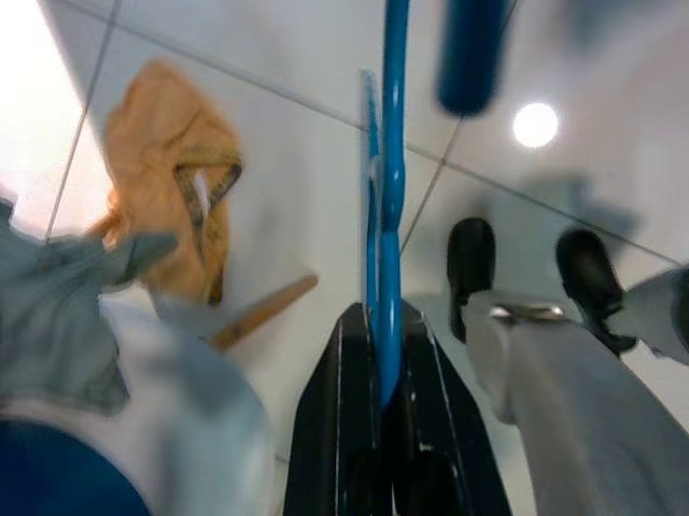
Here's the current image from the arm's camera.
Find the real distance, not the image one, between the spot at pixel column 93, row 31 and the orange cloth at column 172, row 204.
Answer:
318 millimeters
